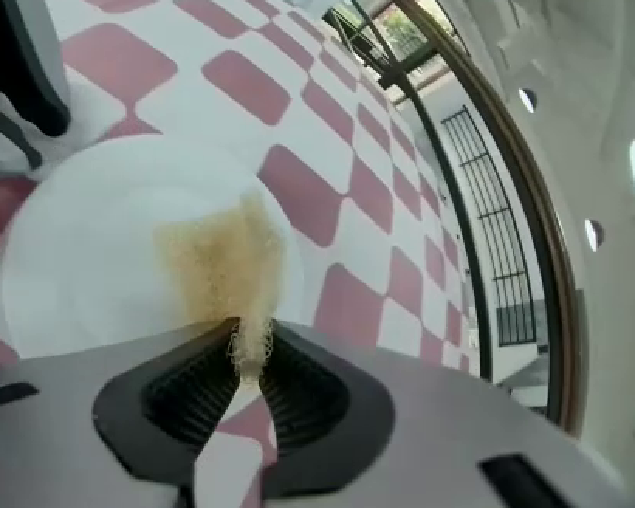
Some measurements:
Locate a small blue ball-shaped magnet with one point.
no small blue ball-shaped magnet visible
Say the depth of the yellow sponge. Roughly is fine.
~114 mm
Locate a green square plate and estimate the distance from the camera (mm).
not in the image
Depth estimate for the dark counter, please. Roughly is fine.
not visible
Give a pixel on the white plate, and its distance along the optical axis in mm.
(99,236), 77 mm
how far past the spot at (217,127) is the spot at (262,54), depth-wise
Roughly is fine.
~53 mm
